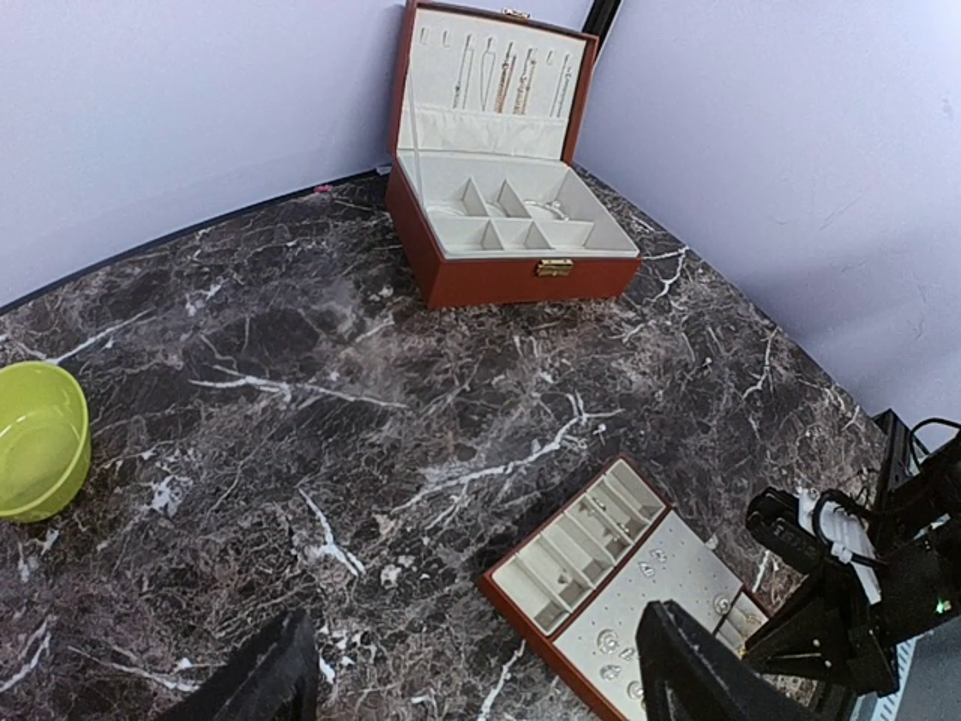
With respect to the fingers, the lime-green bowl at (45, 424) is located on the left.
The distance from the camera to the lime-green bowl is 27.8 cm.
